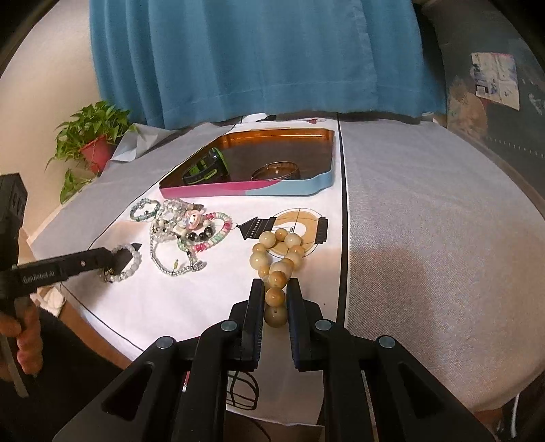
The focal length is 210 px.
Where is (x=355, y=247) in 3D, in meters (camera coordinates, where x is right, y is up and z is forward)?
(0.063, -0.013, 0.151)

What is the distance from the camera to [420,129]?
409 mm

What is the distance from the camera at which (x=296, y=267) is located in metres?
0.145

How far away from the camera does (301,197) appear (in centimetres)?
21.7

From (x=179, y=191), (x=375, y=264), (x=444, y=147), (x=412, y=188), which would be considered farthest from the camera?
(x=444, y=147)

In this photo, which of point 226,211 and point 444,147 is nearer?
point 226,211

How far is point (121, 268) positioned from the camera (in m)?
0.170

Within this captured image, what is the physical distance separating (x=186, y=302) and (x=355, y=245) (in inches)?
5.21

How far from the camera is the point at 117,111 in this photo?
0.514m

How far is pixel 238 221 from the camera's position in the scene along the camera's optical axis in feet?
0.658

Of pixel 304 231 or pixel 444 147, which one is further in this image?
pixel 444 147

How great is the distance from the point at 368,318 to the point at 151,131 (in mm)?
810

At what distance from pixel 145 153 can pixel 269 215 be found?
0.670 m

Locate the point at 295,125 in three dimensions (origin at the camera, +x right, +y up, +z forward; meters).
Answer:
(0.058, 0.271, 0.497)

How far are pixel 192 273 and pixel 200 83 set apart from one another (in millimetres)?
709

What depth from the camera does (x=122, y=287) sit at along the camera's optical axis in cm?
15.0

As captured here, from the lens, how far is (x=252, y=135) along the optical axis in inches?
17.14
